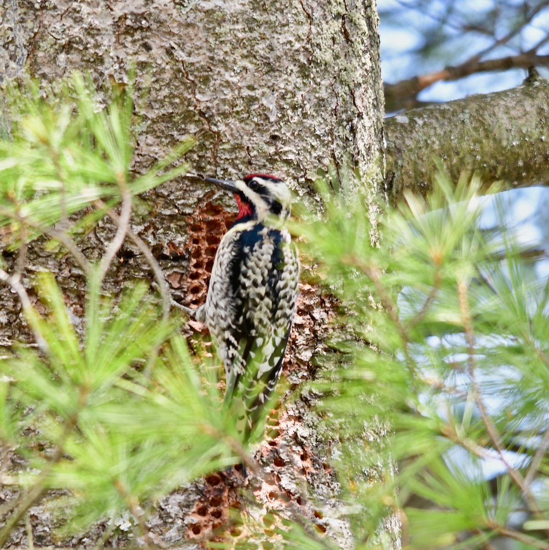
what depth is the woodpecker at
about 78.9 centimetres

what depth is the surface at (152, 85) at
about 76.4 centimetres

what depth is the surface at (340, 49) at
about 81.2 centimetres

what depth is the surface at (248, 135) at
about 77.5 centimetres

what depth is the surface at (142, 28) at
about 76.6 centimetres

